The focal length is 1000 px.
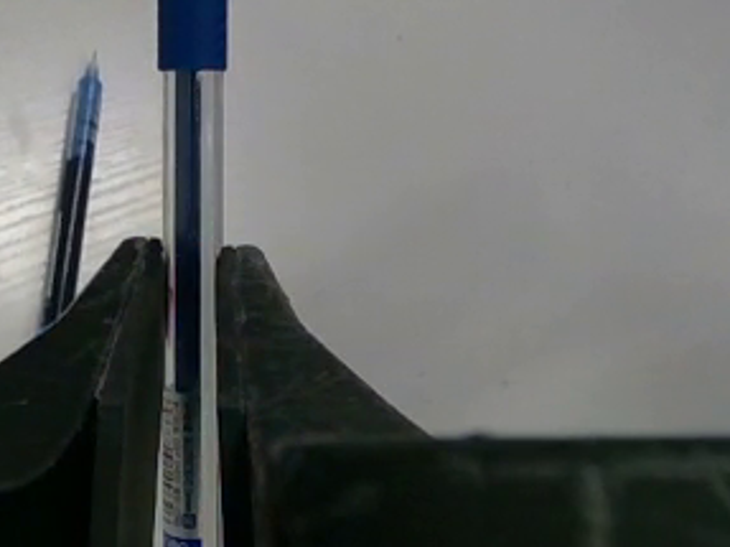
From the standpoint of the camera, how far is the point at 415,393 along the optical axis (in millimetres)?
368

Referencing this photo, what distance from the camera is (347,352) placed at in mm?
361

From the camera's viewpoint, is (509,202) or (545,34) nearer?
(509,202)

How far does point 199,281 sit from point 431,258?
25.0 cm

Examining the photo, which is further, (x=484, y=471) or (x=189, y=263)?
(x=189, y=263)

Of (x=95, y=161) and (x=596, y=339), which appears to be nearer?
(x=95, y=161)

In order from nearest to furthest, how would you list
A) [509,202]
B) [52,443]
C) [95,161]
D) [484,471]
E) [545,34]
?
[484,471], [52,443], [95,161], [509,202], [545,34]

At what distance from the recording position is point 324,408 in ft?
0.281

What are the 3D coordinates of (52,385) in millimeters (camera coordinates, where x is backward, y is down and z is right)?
(-89, 10, -28)

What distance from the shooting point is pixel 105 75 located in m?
0.351

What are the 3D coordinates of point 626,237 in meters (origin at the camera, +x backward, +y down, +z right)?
(-0.440, -0.016, 0.109)

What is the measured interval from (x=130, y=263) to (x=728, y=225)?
0.394 m

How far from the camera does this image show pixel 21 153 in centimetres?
32.7

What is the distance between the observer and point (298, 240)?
1.201 feet

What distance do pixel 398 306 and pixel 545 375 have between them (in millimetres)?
65

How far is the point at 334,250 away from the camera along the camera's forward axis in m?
0.372

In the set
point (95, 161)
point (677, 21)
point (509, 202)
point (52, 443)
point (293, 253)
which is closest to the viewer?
point (52, 443)

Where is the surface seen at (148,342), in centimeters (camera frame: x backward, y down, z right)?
(-10.8, 0.7, -2.4)

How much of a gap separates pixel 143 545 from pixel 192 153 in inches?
2.42

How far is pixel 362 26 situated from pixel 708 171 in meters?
0.179

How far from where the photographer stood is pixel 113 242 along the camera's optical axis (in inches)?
13.09

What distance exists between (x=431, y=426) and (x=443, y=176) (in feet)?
0.331

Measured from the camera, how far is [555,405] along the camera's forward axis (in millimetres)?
394
